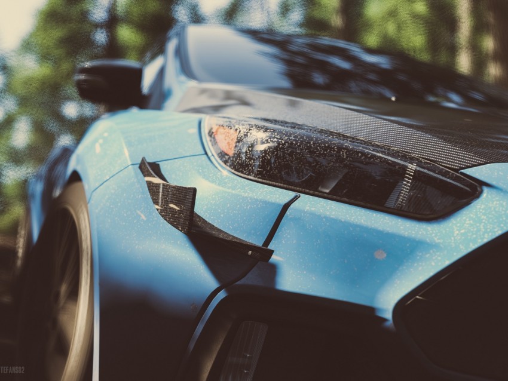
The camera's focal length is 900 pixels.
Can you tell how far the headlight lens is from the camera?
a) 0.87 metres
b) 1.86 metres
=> b
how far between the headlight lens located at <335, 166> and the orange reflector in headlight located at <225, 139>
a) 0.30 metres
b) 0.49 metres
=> a
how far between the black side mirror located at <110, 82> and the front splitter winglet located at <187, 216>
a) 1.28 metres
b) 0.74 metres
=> a
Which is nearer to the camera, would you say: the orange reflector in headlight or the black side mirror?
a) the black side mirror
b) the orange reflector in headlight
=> b
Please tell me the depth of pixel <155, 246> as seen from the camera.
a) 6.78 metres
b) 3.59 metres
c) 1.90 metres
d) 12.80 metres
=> c
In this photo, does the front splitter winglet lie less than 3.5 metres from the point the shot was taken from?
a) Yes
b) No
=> a
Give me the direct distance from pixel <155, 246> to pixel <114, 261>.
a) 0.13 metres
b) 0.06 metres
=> a
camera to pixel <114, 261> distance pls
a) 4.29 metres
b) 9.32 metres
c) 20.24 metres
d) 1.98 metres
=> d
